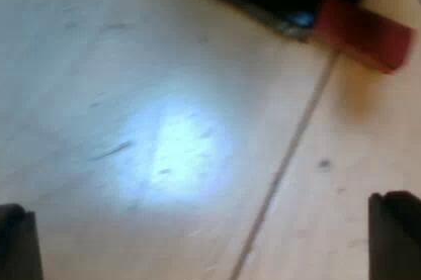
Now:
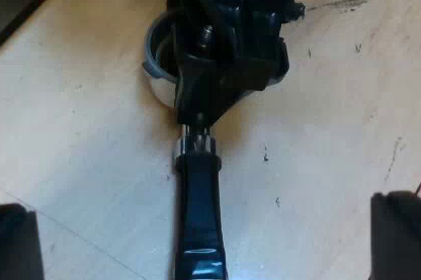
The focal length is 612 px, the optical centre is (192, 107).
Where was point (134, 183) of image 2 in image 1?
[34, 35]
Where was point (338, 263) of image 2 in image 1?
[275, 100]
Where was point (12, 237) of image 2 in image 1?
on the gripper
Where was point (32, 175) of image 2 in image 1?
out of view
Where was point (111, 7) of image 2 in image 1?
out of view
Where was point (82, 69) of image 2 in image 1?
out of view
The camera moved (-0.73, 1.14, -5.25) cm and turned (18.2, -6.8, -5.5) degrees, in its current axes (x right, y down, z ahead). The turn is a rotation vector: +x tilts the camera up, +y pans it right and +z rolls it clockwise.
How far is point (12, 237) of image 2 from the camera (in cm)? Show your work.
Same point in image 1: it moves with the camera, so can't triangulate
Estimated depth ≈ 10.2 cm
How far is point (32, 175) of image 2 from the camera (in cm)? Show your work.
Same point in image 1: out of view, so can't triangulate
Estimated depth ≈ 34.4 cm
